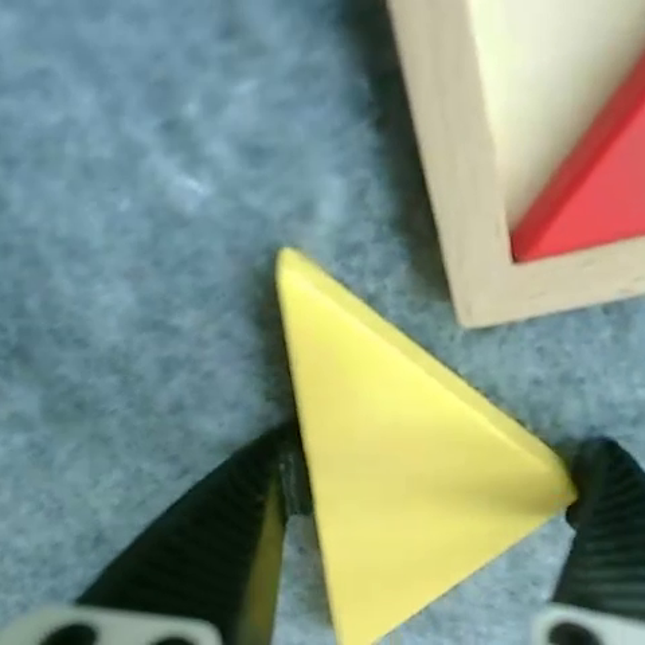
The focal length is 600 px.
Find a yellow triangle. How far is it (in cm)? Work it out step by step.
Position in the image: (430, 483)
Edges: (305, 450), (508, 417)
Span in pixels = sqrt((508 - 305)**2 + (450 - 417)**2) = 206 px
Physical span ~ 3.9 cm
Distance from the camera = focal length * physical span / span in pixels = 600 * 3.9 / 206 = 11.4 cm
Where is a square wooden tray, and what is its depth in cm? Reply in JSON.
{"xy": [511, 77], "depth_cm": 8.8}
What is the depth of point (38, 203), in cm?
10.2
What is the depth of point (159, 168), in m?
0.098
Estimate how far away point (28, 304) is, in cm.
11.1
